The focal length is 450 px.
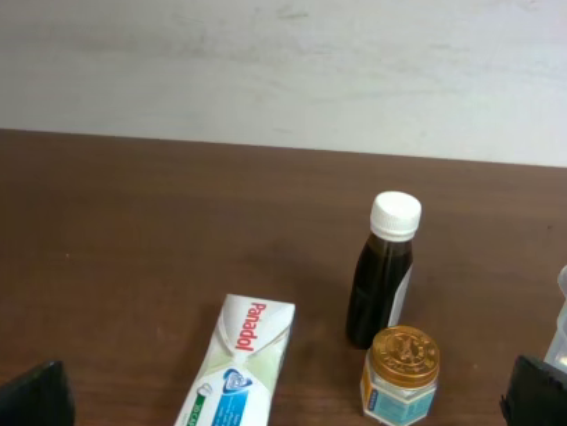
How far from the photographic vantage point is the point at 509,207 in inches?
20.41

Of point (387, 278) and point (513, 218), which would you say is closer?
point (387, 278)

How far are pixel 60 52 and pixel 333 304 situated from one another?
0.496m

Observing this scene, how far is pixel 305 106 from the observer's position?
60.8cm

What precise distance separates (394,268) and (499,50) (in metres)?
0.400

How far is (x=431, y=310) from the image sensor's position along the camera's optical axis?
0.366m

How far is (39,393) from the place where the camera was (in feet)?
0.274

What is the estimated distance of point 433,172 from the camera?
0.592 meters

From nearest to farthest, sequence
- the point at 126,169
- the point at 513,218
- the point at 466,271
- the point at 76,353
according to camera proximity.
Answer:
1. the point at 76,353
2. the point at 466,271
3. the point at 513,218
4. the point at 126,169

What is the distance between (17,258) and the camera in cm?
40.6

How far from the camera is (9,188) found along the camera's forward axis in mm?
515

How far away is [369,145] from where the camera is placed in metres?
0.629

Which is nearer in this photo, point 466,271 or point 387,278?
point 387,278

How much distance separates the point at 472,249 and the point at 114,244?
34.9 centimetres

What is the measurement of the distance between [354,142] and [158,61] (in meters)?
0.281

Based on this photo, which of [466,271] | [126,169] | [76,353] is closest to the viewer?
[76,353]

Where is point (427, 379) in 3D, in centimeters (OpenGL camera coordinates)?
(8.3, -9.5, -25.3)

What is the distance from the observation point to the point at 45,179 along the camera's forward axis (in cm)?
53.4

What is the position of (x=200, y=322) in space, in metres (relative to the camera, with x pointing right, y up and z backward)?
(-0.064, -0.084, -0.345)

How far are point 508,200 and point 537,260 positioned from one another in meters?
0.119

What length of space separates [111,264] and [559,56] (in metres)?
0.566

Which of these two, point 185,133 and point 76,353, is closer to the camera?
point 76,353

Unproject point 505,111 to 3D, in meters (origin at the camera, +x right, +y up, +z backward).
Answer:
(0.293, 0.133, -0.587)
